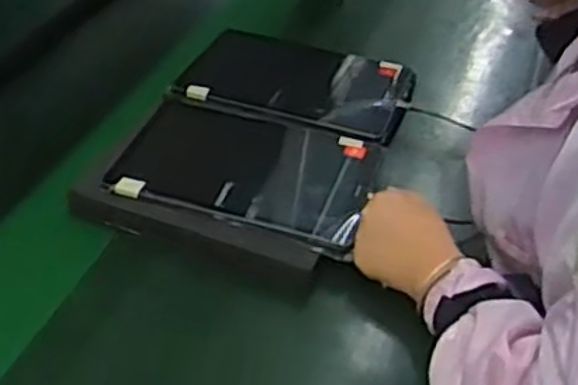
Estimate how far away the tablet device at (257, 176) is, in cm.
91.0
